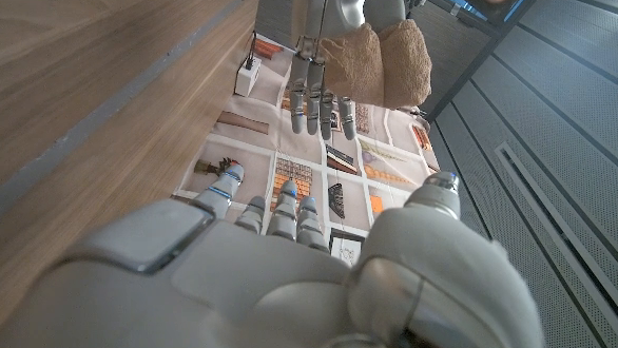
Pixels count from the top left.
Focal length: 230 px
The point at (564, 46) has a depth from the camera of 151.7 centimetres.
The picture puts the point at (580, 243) at a depth of 105.3 centimetres.
Between the point at (33, 13) and the point at (219, 90), the object deeper in the scene is the point at (219, 90).
